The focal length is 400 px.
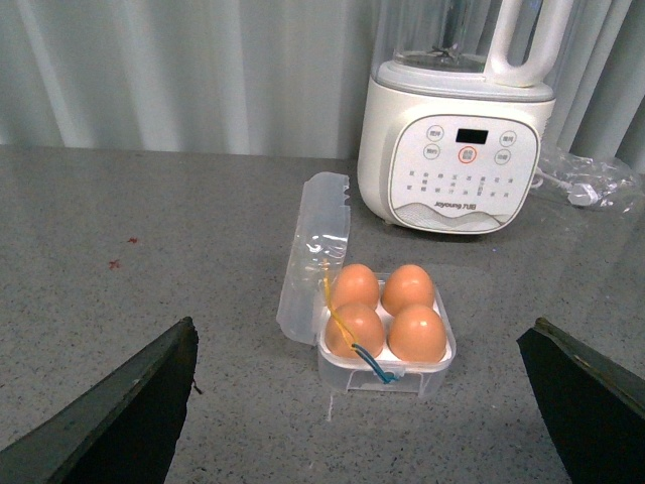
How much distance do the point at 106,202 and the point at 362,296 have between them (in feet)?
1.34

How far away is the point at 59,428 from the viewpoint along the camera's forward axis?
6.3cm

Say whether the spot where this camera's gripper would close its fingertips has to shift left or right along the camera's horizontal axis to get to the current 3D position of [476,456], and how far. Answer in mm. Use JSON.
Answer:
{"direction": "right", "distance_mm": 90}

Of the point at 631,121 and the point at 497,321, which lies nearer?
the point at 497,321

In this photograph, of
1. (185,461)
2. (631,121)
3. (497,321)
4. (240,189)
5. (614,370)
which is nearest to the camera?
(614,370)

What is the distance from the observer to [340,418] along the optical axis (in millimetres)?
275

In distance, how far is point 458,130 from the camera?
401mm

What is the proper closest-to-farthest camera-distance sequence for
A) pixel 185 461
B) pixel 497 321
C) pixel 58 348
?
pixel 185 461 < pixel 58 348 < pixel 497 321

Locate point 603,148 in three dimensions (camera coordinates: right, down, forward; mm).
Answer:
(471, -166, 668)

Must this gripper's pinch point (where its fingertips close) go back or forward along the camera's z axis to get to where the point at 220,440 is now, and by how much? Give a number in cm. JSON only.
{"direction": "forward", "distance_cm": 15.5}

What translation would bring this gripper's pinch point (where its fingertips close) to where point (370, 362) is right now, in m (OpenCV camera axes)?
(0.022, 0.052, 0.155)

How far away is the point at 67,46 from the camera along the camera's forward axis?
0.62 metres

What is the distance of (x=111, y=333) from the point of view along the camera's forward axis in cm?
33.5

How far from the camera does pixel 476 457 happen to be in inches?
10.05

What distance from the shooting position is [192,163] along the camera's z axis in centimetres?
68.9

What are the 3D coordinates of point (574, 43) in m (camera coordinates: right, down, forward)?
(0.375, -0.302, 0.591)

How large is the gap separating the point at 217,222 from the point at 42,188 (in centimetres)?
28.5

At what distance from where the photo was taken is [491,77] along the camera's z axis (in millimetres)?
421

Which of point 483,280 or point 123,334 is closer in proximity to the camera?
point 123,334

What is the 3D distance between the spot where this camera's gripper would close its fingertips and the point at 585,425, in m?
0.05

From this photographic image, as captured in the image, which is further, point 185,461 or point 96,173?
point 96,173

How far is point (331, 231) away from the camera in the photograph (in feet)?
0.78

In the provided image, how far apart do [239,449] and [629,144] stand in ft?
2.52

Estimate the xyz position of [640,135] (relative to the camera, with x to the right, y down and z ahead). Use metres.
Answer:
(0.523, -0.185, 0.655)

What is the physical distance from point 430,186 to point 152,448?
1.310ft

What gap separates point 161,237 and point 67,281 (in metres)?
0.11

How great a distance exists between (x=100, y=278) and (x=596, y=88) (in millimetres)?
772
